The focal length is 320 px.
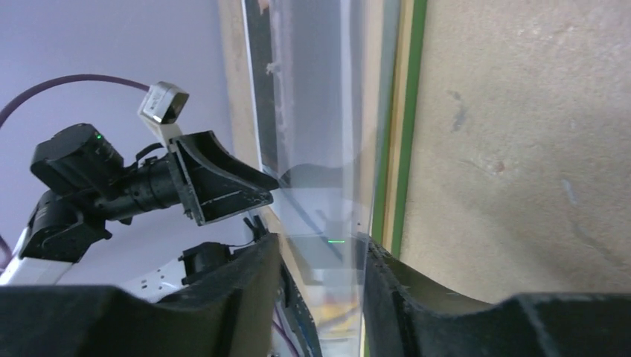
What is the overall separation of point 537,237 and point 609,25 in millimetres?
73

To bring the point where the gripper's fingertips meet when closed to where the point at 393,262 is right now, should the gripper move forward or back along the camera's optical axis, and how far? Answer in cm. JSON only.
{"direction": "back", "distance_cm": 4.7}

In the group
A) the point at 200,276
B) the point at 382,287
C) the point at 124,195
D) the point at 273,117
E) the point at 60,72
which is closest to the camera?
the point at 382,287

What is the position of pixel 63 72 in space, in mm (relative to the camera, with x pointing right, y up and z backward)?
(-472, 202, -585)

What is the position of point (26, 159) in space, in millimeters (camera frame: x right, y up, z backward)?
(-577, 46, -624)

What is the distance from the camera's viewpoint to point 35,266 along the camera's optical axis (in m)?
0.373

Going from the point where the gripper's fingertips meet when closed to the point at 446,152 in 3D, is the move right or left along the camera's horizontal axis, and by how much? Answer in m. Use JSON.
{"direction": "right", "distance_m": 0.063}

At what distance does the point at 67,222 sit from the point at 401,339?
1.354 feet

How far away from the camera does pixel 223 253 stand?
56.5cm

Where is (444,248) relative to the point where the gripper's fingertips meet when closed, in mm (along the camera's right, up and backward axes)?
(67, -8, -23)

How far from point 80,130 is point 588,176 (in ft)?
1.342

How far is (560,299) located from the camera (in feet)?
0.107

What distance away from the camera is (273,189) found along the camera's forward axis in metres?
0.419

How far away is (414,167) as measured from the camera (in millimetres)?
182

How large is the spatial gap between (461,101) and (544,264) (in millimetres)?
74

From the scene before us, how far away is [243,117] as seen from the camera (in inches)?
23.50

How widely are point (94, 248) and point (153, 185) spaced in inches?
23.24

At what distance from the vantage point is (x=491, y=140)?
0.435ft

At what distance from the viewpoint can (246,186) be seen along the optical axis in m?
0.348

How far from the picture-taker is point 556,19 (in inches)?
4.01

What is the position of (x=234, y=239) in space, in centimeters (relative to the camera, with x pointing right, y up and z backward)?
(-24.7, -16.0, -92.3)

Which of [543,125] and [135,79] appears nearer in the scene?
[543,125]

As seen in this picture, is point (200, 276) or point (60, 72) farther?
point (60, 72)

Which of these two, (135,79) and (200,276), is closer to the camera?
(200,276)

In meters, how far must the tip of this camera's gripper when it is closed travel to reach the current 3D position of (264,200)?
0.221

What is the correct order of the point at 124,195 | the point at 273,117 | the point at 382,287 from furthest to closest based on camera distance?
the point at 273,117, the point at 124,195, the point at 382,287

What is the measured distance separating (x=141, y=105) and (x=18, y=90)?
45.8cm
